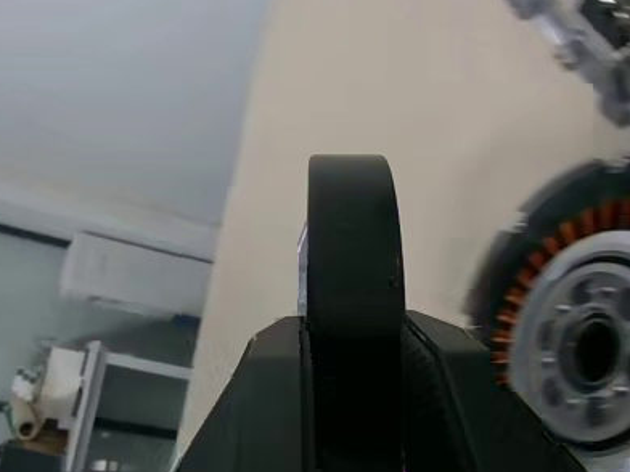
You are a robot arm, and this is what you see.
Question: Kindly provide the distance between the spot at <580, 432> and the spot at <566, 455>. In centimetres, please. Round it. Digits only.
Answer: 10

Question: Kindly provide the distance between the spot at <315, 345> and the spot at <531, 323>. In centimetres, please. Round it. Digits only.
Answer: 11

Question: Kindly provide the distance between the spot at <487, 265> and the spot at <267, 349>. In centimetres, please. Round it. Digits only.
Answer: 14

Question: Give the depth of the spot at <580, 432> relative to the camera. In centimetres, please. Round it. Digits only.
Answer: 15

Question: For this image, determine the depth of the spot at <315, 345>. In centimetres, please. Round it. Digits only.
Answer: 8

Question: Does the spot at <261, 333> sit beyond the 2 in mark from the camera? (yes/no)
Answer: Yes

